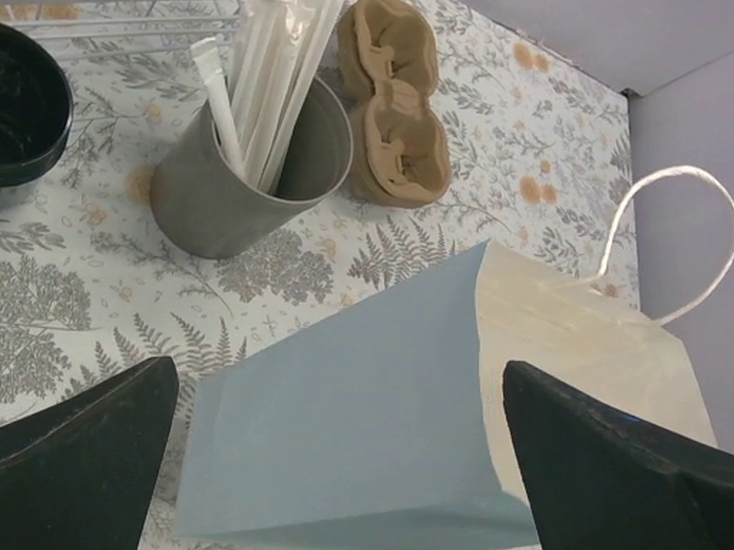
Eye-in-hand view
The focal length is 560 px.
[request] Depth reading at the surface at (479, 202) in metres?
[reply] roughly 0.706 m
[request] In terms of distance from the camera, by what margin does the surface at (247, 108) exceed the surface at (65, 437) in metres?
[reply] roughly 0.290 m
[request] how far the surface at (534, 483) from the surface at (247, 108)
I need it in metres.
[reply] roughly 0.321 m
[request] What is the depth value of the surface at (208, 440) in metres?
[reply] roughly 0.361 m
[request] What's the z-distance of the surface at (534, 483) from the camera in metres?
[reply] roughly 0.124 m
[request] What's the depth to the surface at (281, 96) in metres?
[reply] roughly 0.382 m
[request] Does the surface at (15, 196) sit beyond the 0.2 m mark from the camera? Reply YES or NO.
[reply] YES
